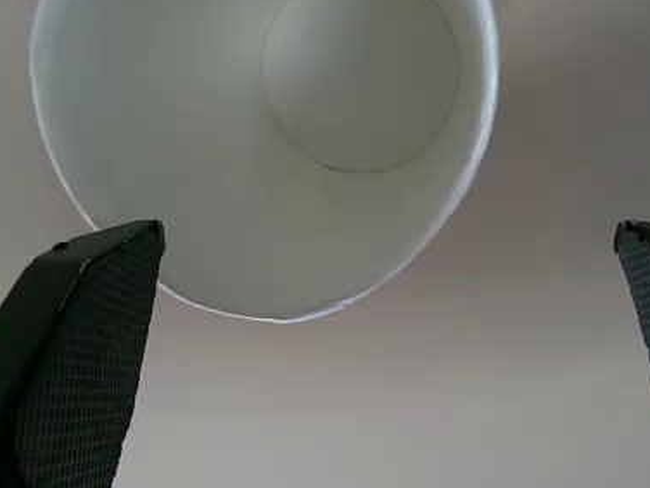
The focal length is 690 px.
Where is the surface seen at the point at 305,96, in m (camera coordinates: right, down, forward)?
(-0.006, -0.042, 0.192)

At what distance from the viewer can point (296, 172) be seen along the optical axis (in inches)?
7.40

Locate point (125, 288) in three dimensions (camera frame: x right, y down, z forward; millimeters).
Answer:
(-25, 6, 87)

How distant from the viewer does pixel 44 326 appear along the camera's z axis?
6.6cm

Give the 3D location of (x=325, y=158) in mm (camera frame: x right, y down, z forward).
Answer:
(0, -25, 195)

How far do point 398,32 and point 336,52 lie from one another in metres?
0.018

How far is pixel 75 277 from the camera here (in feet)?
0.237

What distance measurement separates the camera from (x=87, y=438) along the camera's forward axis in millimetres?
74

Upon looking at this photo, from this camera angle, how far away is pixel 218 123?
0.177m

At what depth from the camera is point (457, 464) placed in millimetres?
205

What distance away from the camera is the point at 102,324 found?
7.8 centimetres

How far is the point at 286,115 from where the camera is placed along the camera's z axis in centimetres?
19.4

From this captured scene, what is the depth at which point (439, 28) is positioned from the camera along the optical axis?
177mm
